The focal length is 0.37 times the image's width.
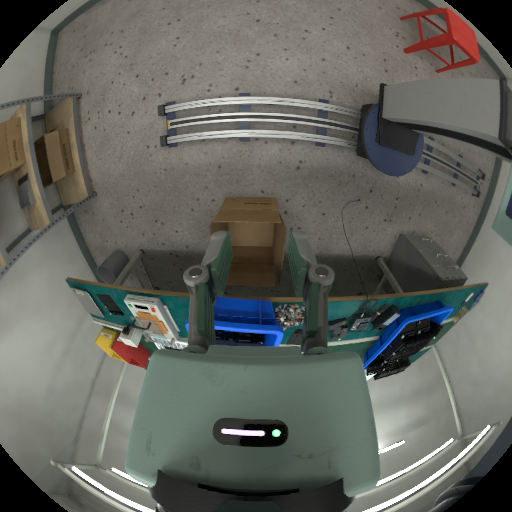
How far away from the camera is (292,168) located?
3.491 feet

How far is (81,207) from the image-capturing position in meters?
1.194

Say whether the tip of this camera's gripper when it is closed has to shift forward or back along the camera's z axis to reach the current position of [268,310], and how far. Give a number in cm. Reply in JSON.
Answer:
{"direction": "forward", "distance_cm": 47.0}

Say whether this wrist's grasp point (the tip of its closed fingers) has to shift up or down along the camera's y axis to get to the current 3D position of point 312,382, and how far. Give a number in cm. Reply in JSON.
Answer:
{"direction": "down", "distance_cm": 3.7}

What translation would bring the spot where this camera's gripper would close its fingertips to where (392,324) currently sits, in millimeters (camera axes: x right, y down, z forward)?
(676, 342, 603)

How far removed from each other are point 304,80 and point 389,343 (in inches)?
57.75

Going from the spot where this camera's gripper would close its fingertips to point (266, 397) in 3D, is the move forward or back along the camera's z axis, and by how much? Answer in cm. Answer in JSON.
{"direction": "back", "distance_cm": 9.5}

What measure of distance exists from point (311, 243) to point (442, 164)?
1319 mm

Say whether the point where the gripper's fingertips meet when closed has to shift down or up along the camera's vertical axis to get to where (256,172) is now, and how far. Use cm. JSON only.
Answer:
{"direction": "up", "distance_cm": 50.7}

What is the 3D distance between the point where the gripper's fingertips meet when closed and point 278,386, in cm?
10.0

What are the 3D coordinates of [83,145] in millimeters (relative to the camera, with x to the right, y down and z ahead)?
(-1340, -859, 870)

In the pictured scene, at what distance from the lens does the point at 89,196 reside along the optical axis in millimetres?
1053

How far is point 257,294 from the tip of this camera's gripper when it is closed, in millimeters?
1649

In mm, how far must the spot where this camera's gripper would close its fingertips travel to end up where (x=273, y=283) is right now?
1012

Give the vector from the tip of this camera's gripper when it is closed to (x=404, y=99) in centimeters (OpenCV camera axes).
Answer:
(60.9, -64.3, 28.5)

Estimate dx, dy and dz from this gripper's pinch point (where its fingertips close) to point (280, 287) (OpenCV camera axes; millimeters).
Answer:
(216, 282, 1545)

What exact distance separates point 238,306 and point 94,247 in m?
1.828

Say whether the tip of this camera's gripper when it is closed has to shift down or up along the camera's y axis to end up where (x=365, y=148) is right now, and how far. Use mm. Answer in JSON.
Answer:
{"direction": "up", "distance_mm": 543}

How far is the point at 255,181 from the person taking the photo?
3.690 ft

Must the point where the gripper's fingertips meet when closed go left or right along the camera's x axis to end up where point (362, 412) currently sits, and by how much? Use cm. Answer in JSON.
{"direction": "right", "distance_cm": 2.7}
